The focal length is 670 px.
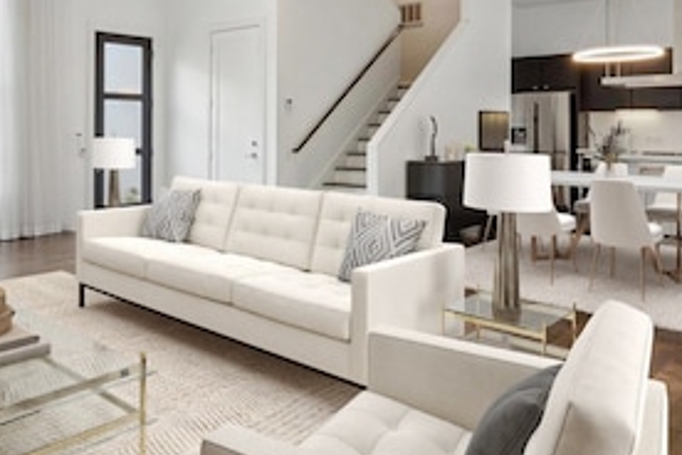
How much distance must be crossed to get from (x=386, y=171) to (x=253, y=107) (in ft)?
5.18

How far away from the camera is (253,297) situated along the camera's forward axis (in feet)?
11.0

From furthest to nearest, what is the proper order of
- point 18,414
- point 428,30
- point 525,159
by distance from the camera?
point 428,30 → point 525,159 → point 18,414

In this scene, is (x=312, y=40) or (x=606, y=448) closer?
(x=606, y=448)

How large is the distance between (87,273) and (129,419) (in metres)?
2.17

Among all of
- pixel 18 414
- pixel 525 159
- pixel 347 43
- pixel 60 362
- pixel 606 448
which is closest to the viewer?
pixel 606 448

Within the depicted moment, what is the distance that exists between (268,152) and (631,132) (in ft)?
18.8

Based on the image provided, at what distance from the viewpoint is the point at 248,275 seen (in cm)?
352

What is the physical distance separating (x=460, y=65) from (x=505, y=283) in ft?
17.1

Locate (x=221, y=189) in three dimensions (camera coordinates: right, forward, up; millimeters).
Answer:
(-814, 4384, 260)

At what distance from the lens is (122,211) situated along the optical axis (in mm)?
4379

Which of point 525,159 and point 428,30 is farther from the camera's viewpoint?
point 428,30

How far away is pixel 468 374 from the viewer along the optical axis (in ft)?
6.65

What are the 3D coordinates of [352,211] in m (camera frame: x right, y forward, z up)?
(0.03, 3.80, 0.11)

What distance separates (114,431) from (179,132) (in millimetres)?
6063

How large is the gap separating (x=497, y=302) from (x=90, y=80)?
5.50 metres

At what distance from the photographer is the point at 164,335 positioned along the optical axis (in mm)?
3831

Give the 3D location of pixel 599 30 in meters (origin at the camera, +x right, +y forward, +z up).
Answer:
(3.59, 10.28, 2.90)

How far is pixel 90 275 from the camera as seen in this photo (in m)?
4.22

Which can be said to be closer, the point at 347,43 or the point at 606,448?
the point at 606,448

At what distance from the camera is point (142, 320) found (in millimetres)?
4070

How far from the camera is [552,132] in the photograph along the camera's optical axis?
403 inches

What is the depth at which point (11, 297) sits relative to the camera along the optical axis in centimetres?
431
